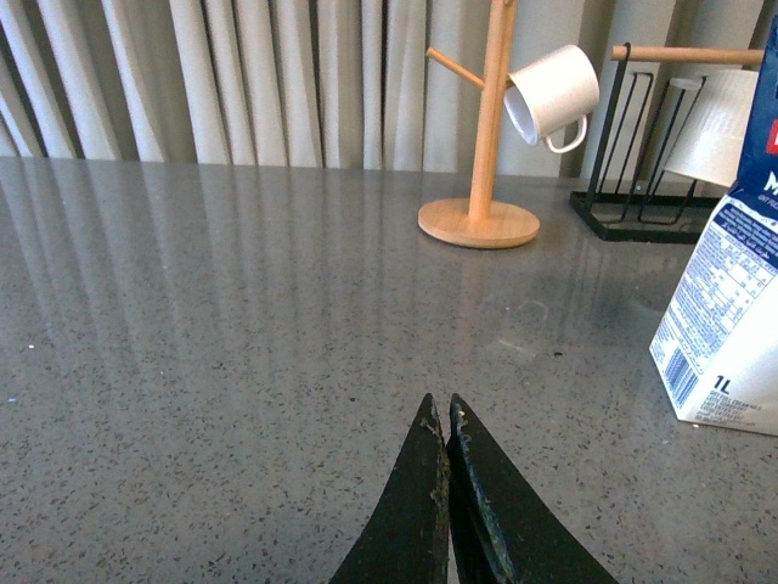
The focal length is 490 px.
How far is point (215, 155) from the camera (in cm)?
72.9
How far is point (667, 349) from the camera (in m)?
0.293
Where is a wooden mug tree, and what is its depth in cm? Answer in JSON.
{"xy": [477, 222], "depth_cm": 50.5}
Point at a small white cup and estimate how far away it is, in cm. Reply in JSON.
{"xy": [552, 94], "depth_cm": 42.8}
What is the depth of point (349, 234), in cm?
50.2
